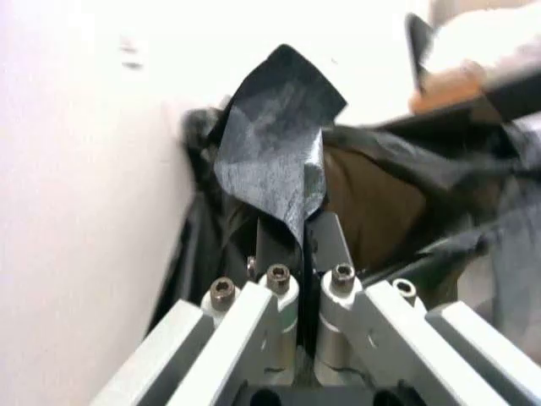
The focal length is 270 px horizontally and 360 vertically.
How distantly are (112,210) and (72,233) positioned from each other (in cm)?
3.6

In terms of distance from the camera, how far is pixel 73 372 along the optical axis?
0.744ft

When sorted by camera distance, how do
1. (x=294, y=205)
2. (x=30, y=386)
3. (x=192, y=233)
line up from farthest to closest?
(x=192, y=233) → (x=30, y=386) → (x=294, y=205)

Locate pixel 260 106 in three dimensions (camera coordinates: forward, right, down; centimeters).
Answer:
(13.7, -0.3, -3.7)

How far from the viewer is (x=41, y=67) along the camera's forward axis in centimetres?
23.3

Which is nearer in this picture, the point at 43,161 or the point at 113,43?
the point at 43,161

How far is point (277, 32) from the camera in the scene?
1.685 feet

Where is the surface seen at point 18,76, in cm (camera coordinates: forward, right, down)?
(22.1, -20.2, -7.9)

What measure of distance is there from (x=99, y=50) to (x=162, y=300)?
200 millimetres

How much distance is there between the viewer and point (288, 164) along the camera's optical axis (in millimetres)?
122

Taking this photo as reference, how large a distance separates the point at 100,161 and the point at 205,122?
12.6 cm

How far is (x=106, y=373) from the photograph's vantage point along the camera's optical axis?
0.245 metres

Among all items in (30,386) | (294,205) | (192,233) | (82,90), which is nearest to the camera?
(294,205)

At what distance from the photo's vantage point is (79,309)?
0.235 m

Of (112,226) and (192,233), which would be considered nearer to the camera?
(112,226)

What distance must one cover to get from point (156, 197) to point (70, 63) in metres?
0.120

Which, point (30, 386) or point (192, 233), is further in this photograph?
point (192, 233)

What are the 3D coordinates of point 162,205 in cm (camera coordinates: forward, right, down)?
(30.3, -11.6, 0.0)

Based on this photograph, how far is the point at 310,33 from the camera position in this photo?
618 millimetres

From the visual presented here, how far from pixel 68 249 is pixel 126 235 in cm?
4.8

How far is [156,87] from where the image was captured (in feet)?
1.025

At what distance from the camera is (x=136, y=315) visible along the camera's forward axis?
10.61 inches

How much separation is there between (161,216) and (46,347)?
12.7cm
